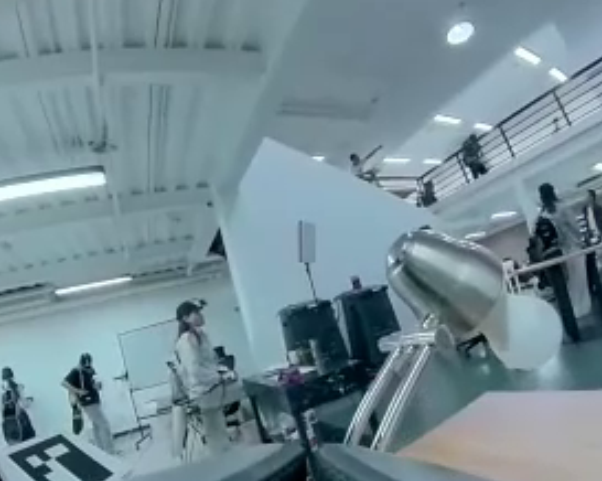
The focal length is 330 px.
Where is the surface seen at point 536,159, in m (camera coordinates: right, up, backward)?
(3.684, 1.383, -4.616)

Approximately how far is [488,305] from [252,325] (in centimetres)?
327.9

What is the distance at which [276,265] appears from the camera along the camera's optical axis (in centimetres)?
348.1

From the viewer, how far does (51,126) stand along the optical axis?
6.957 feet

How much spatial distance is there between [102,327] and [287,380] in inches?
141.44

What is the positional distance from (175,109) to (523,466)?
9.305ft

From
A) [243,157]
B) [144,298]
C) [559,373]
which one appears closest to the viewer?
[559,373]

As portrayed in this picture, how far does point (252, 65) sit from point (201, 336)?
2.089 metres

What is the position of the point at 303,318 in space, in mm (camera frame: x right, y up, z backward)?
(20, -806, -3372)

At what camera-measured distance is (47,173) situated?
82.68 inches

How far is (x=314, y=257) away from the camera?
3511 mm

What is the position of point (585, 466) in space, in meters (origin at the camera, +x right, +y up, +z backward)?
(0.504, -0.379, -0.387)

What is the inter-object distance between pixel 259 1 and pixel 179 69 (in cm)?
60.6

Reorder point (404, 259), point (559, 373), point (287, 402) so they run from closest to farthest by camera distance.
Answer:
point (404, 259), point (287, 402), point (559, 373)

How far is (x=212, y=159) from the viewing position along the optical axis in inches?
131.08

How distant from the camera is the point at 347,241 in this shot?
3.936 meters

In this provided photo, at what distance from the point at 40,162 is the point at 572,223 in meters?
4.971

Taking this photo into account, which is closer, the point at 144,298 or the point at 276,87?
the point at 276,87

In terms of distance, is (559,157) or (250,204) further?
(559,157)

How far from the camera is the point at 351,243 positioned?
3960 mm

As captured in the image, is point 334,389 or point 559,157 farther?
point 559,157

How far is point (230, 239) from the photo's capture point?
3.418 m

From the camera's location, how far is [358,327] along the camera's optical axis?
148.35 inches
